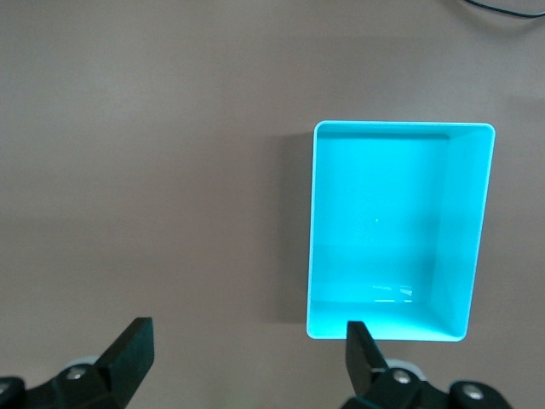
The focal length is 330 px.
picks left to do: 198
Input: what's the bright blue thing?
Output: It's an empty rectangular plastic bin.
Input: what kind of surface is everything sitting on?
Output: A plain, smooth grey-brown surface
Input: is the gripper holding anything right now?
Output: No, the gripper's fingers are open and empty.
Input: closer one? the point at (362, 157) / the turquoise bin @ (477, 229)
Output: Should be the turquoise bin @ (477, 229).
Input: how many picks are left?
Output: 198 picks
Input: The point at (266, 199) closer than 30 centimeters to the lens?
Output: nope
